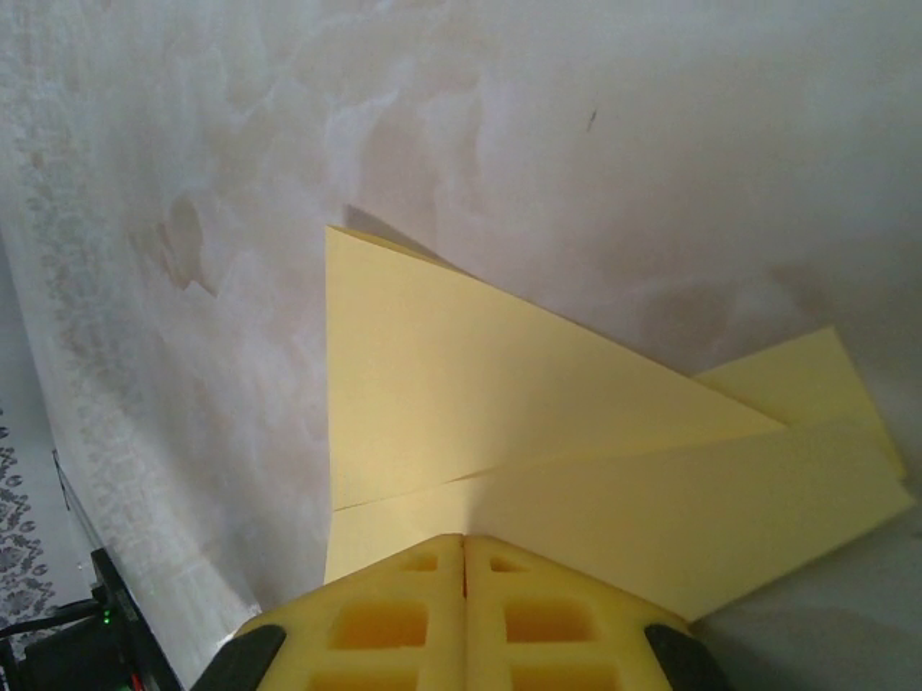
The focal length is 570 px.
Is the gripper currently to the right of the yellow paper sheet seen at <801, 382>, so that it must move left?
no
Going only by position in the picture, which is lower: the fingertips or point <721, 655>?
point <721, 655>
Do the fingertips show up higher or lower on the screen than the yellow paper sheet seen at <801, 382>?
lower
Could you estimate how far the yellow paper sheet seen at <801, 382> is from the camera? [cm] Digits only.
5.1
